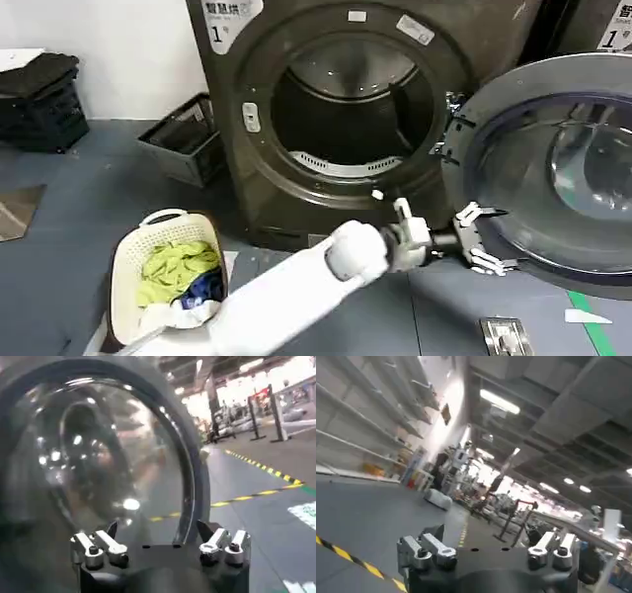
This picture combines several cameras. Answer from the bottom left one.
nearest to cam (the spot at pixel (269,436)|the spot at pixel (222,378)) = the spot at pixel (269,436)
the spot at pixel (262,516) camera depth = 1.30 m
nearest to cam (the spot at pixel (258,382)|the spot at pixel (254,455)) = the spot at pixel (254,455)
